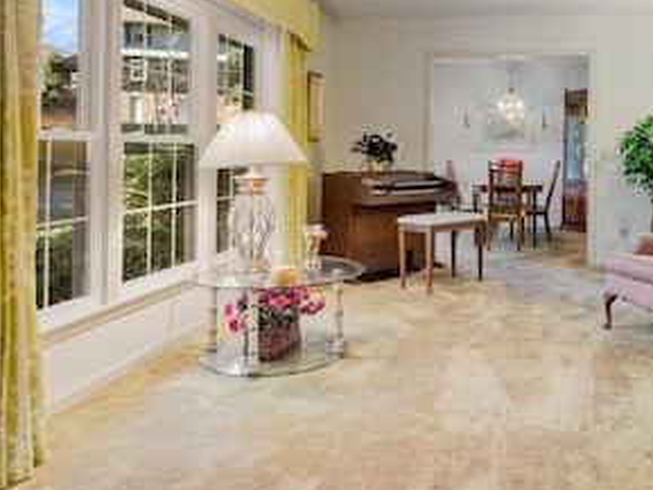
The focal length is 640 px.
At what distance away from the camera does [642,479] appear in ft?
6.87

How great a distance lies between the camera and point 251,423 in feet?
9.01

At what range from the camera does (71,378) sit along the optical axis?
3084 millimetres

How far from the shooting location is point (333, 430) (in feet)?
8.63

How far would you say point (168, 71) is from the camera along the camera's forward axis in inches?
151

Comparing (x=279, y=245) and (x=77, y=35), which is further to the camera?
(x=279, y=245)

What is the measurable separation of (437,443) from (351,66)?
4613 mm

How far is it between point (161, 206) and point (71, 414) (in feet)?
4.27

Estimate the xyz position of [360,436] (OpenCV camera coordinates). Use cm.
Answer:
(15, 73, 256)

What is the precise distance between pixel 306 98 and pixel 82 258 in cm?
249

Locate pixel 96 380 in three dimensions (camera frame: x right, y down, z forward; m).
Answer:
(-1.01, 0.59, 3.22)

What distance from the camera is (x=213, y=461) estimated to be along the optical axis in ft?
8.01

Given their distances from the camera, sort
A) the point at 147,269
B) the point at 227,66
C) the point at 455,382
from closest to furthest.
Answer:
the point at 455,382, the point at 147,269, the point at 227,66

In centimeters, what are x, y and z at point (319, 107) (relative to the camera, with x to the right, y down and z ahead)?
(-4, -128, 583)

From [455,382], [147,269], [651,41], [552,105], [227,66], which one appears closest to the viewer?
[455,382]

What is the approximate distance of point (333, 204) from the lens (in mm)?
5511

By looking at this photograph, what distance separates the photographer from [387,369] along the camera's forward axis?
329 centimetres

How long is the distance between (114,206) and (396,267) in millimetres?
2824

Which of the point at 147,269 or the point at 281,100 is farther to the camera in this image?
the point at 281,100

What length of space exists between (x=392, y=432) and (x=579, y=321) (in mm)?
2013

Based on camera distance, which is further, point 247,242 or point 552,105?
point 552,105

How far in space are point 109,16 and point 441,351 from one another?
240 centimetres

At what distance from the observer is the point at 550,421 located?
2594mm
